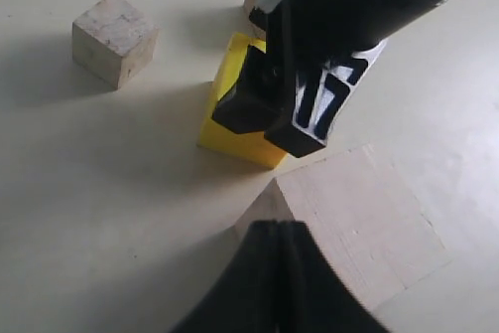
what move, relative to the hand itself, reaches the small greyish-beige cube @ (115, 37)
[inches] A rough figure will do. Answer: 4 inches left, 1 inch up, 9 inches forward
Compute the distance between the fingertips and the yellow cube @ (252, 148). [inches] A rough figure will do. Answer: around 8 inches
